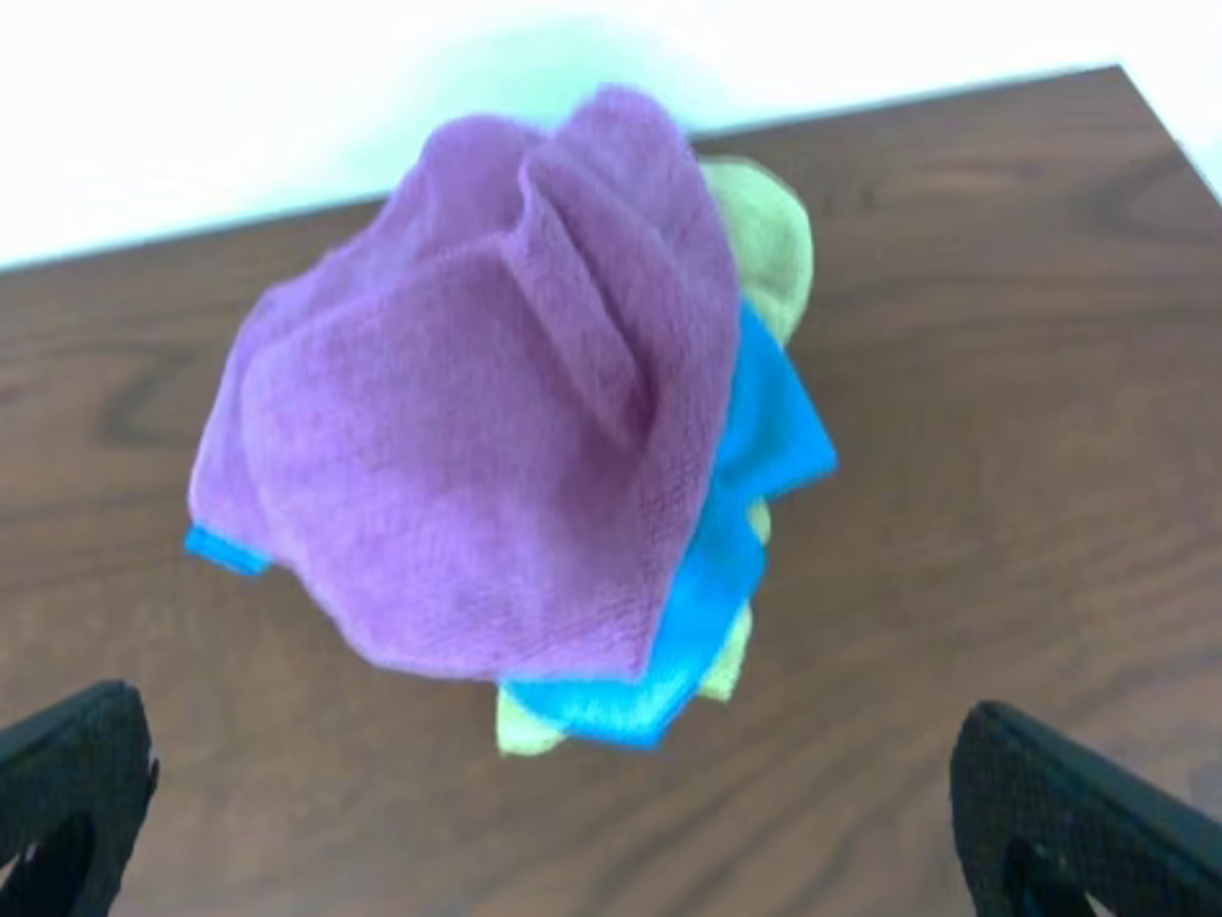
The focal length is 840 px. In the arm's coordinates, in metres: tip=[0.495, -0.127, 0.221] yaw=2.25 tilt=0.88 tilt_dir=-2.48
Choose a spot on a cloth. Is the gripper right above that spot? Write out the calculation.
Cloth: pixel (460, 437)
Spot straight below the gripper: (535, 828)
Gap right in the picture ~ -0.026 m
Gap up in the picture ~ 0.112 m
Picture right, in the arm's axes = (cos(yaw), sin(yaw)) = (cos(2.25), sin(2.25)) = (-0.628, 0.778)
Picture up, in the arm's axes = (-sin(yaw), cos(yaw)) = (-0.778, -0.628)
Move = gap right * picture right + gap up * picture up = -0.026 * (-0.628, 0.778) + 0.112 * (-0.778, -0.628) = (-0.071, -0.091) m
New position = tip + move = (0.495, -0.127) + (-0.071, -0.091) = (0.424, -0.218) m
Length of the move = sqrt((-0.071)**2 + (-0.091)**2) = 0.115 m
Lined up (within 0.02 m)? 0.115 >= 0.02, so no
